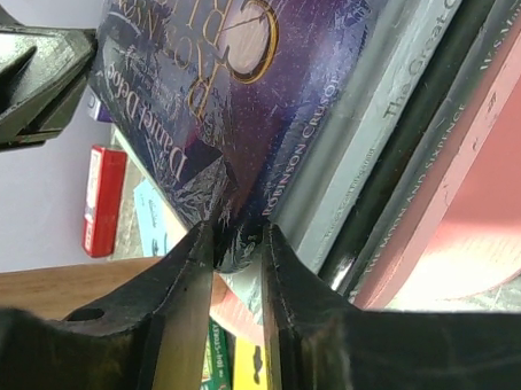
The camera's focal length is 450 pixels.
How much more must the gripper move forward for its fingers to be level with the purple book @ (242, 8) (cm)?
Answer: Looks like 5.1 cm.
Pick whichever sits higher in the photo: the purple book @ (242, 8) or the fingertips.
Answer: The purple book @ (242, 8) is higher in the photo.
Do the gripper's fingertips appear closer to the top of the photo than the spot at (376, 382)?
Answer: Yes.
